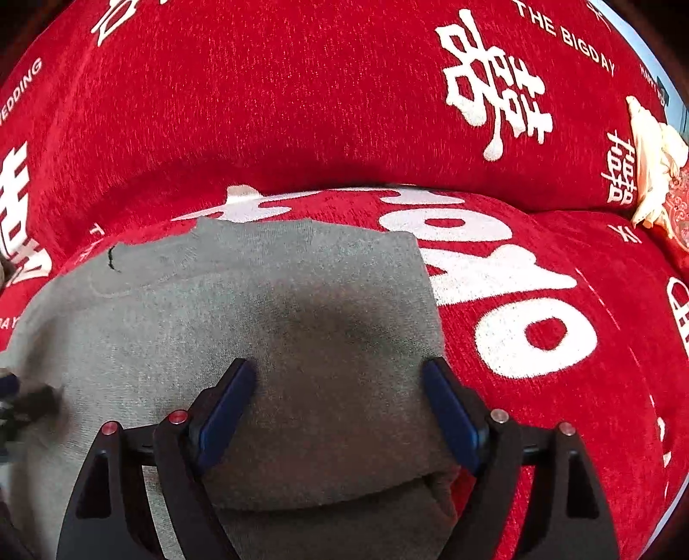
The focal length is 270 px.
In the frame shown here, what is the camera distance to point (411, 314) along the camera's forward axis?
0.136 m

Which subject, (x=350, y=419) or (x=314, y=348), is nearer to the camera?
(x=350, y=419)

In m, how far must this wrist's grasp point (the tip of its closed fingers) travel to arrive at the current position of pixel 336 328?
0.019

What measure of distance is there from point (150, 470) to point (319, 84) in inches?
11.65

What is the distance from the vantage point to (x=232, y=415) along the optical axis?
8.5 cm

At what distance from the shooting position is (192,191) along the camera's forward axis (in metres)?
0.253

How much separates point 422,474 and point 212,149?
0.945 feet

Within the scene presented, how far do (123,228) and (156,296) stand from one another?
218mm

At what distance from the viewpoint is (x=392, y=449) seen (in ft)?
0.297

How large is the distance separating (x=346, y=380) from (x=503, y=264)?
0.160m

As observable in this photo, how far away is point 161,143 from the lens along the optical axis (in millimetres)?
192

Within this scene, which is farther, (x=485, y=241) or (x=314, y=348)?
(x=485, y=241)

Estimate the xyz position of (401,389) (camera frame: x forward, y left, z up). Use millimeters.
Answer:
(109, -28, -42)

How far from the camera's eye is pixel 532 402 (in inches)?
4.05

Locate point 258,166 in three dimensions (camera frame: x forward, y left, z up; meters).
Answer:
(0.235, 0.079, 0.127)

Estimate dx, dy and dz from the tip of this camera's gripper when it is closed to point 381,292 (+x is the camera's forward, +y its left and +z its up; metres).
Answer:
(0.018, -0.024, 0.038)

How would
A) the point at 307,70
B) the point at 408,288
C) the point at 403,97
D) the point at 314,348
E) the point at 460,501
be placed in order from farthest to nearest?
the point at 403,97
the point at 307,70
the point at 408,288
the point at 314,348
the point at 460,501

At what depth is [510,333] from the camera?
0.135 m

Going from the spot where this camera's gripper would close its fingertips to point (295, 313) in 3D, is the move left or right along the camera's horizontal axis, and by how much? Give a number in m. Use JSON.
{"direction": "left", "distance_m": 0.024}

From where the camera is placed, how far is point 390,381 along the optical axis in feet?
0.367

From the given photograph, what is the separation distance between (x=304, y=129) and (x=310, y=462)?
9.77 inches

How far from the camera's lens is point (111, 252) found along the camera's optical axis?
0.209 m

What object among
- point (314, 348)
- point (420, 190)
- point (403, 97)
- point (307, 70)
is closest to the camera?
point (314, 348)

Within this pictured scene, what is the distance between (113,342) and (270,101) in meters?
0.233

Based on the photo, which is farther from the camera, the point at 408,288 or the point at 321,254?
the point at 321,254

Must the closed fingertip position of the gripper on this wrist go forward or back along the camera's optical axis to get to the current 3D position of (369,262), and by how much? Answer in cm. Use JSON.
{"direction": "forward", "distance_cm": 3.6}

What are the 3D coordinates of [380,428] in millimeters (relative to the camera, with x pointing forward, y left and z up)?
(97, -18, -55)
